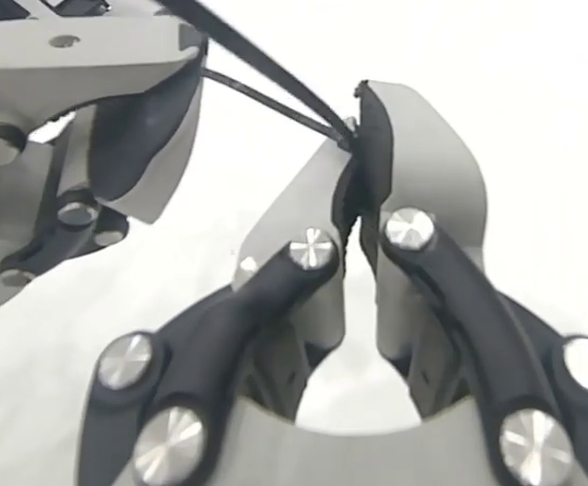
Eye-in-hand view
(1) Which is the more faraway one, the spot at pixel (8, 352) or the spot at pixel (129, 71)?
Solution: the spot at pixel (8, 352)
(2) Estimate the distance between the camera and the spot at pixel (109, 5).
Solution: 203.4 centimetres
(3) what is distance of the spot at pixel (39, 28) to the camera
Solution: 11.3 centimetres
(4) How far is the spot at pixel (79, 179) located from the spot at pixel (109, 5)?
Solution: 228.7 centimetres
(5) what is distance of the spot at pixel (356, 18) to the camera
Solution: 39.8 centimetres
